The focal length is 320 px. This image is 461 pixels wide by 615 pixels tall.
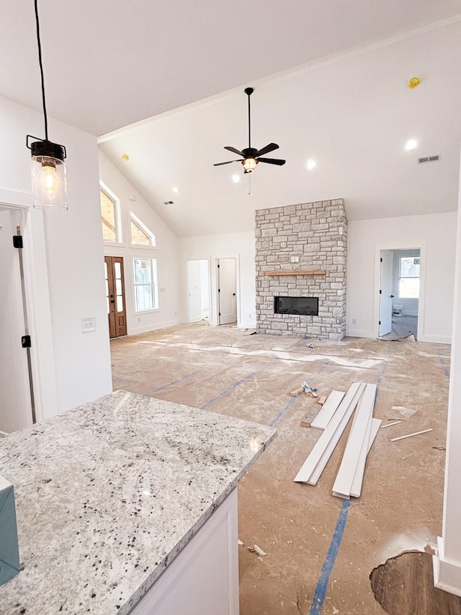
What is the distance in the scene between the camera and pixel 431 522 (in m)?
1.95

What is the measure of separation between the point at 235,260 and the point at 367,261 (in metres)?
3.66

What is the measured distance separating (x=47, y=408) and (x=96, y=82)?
7.81 ft

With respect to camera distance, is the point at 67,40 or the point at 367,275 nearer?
the point at 67,40

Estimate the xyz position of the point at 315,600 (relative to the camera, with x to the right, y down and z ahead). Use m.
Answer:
(0.40, 1.39, 1.49)

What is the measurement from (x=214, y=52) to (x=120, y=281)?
22.4 feet

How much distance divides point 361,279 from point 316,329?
155 cm

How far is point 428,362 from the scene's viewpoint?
5.23m

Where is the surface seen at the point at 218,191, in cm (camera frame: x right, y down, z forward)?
(-29, -276, 751)

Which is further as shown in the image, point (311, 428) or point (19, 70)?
point (311, 428)

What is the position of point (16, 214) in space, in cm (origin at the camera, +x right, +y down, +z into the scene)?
(-166, -72, 247)

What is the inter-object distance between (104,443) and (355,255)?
728 cm

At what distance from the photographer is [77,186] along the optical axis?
2.69m

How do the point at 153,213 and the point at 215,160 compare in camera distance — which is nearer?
the point at 215,160

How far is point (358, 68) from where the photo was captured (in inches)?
170

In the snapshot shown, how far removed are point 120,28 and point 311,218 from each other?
611cm

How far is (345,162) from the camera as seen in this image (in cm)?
596

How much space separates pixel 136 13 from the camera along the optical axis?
154cm

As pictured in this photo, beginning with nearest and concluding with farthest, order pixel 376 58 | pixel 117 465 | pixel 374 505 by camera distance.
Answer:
pixel 117 465
pixel 374 505
pixel 376 58

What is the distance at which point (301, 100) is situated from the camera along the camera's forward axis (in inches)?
197

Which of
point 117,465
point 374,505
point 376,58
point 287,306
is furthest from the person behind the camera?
point 287,306

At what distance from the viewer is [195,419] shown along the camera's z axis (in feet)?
4.56

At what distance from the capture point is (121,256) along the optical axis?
8027 millimetres
